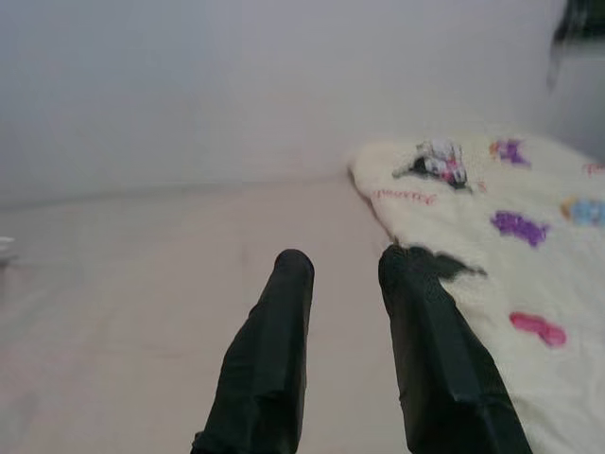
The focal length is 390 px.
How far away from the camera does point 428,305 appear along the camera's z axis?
7.7 cm

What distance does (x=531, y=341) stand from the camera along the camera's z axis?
521 millimetres

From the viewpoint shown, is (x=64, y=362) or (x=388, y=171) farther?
(x=388, y=171)

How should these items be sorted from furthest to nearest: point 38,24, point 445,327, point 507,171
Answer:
point 507,171, point 38,24, point 445,327

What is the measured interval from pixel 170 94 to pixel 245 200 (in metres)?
0.32

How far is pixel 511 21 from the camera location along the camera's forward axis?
0.97 metres

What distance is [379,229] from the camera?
87.7 centimetres

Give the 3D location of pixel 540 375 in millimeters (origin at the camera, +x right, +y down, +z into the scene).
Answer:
(296, 189, 480)

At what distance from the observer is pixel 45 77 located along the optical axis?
898 millimetres

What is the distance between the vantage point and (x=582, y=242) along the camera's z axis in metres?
0.74

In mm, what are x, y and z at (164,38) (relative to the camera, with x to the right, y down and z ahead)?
(-325, -435, 889)

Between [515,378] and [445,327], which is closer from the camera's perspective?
[445,327]

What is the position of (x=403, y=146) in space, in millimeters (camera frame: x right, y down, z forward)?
(274, -222, 1071)

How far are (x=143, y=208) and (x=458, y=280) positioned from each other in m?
0.78

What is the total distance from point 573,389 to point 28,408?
28.76 inches

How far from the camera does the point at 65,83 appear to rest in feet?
2.98

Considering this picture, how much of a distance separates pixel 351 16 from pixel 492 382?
998 mm

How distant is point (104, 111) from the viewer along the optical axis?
94.7 centimetres

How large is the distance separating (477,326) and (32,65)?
1.07m

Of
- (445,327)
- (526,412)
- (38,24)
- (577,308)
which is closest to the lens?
(445,327)

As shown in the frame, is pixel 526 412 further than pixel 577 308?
No

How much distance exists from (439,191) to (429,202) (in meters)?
0.06

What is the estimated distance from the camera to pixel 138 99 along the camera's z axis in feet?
3.10
